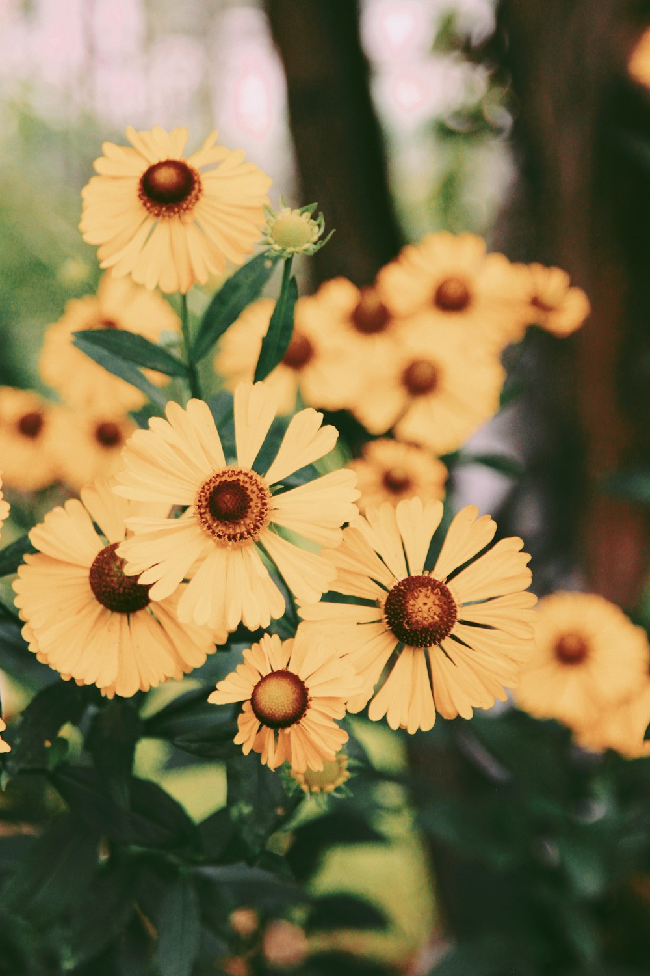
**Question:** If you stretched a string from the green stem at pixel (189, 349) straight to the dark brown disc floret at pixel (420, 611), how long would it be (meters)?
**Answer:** Taking depth into account, the green stem at pixel (189, 349) and the dark brown disc floret at pixel (420, 611) are 0.088 m apart.

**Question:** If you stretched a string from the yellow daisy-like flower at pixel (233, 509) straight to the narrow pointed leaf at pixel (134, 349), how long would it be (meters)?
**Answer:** Taking depth into account, the yellow daisy-like flower at pixel (233, 509) and the narrow pointed leaf at pixel (134, 349) are 0.059 m apart.

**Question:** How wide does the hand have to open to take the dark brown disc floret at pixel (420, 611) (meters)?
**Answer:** To fit around the dark brown disc floret at pixel (420, 611), the fingers should spread 0.017 m.

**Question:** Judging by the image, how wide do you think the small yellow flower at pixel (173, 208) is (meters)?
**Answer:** The physical width of the small yellow flower at pixel (173, 208) comes out to 0.045 m.

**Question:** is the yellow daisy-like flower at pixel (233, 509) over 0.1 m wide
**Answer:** no

